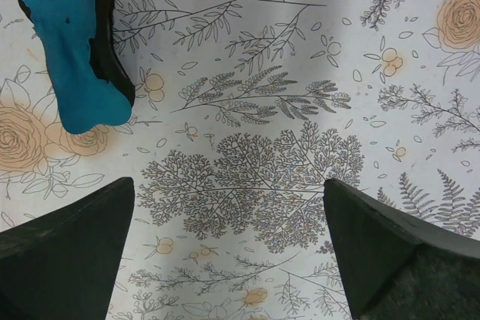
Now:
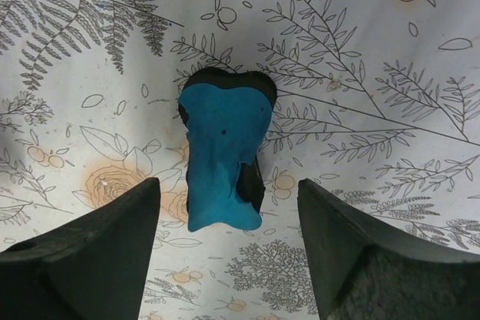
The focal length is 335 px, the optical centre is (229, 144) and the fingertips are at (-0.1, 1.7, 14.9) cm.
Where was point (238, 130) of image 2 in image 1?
[78, 13]
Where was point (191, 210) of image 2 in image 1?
[60, 107]
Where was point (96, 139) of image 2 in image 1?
out of view
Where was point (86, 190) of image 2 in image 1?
out of view
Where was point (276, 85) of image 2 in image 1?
out of view
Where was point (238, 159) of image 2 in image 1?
[86, 39]
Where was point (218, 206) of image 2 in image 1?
[90, 105]
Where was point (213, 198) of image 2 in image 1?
[81, 97]
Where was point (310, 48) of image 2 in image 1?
out of view
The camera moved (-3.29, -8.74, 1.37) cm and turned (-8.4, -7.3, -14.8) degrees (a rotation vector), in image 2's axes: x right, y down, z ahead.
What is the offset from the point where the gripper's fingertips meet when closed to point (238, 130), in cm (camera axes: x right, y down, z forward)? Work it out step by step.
In image 1: (78, 13)
Lens distortion: small
Corrected for the turn = (78, 13) rotated by (8.4, 7.3, 14.8) degrees = (162, -71)
Parallax in y = -71 - 130 = -201 px
Pixels from centre = -71 - 144 = -215 px
Depth = (focal length × move down - pixels from centre × move ahead) / parallax = (335 × (-8.74) - (-215) × 1.37) / (-201) = (-2927.9 - (-294.55)) / (-201) = -2633.35 / (-201) = 13.1 cm
Right of the camera = (x - centre x) × depth / focal length = (238 - 229) × 13.1 / 335 = 0.4 cm
Down from the camera = (y - centre y) × depth / focal length = (130 - 144) × 13.1 / 335 = -0.5 cm
From the fingertips = (right, down, depth) - fingertips = (0.4, -0.5, 13.1) - (-0.1, 1.7, 14.9) = (0.5, -2.2, -1.8) cm
Between the fingers? no
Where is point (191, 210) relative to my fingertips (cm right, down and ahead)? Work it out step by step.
In image 1: (60, 107)
Lens distortion: small
Corrected for the turn = (60, 107) rotated by (8.4, 7.3, 14.8) degrees = (126, 23)
Parallax in y = 23 - 210 = -187 px
Pixels from centre = 23 - 144 = -121 px
Depth = (focal length × move down - pixels from centre × move ahead) / parallax = (335 × (-8.74) - (-121) × 1.37) / (-187) = (-2927.9 - (-165.77)) / (-187) = -2762.13 / (-187) = 14.8 cm
Right of the camera = (x - centre x) × depth / focal length = (191 - 229) × 14.8 / 335 = -1.7 cm
Down from the camera = (y - centre y) × depth / focal length = (210 - 144) × 14.8 / 335 = 2.9 cm
From the fingertips = (right, down, depth) - fingertips = (-1.7, 2.9, 14.8) - (-0.1, 1.7, 14.9) = (-1.6, 1.2, -0.1) cm
Between the fingers? yes
